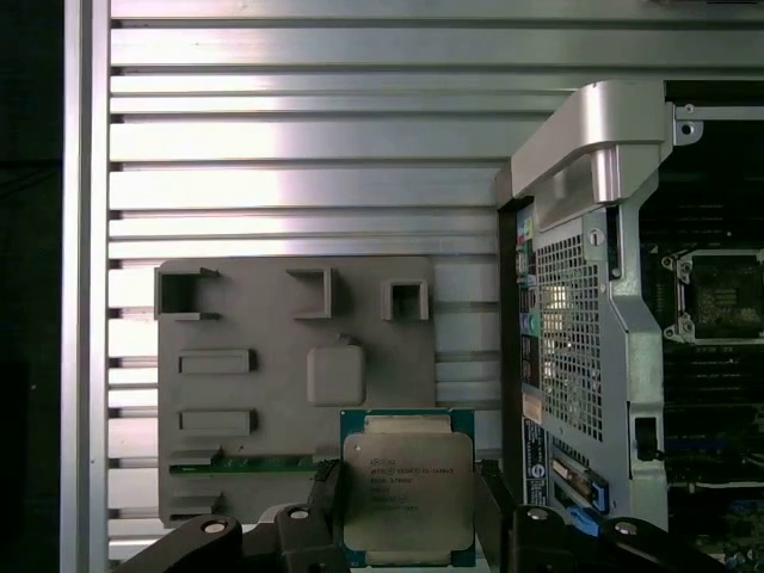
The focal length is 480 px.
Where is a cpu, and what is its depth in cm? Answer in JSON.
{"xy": [406, 482], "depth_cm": 15.2}
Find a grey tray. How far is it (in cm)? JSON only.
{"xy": [263, 324], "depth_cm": 37.4}
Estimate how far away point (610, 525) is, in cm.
10.8
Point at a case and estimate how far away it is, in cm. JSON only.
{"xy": [585, 133], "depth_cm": 22.7}
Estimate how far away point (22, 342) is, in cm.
119.3
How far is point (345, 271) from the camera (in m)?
0.380
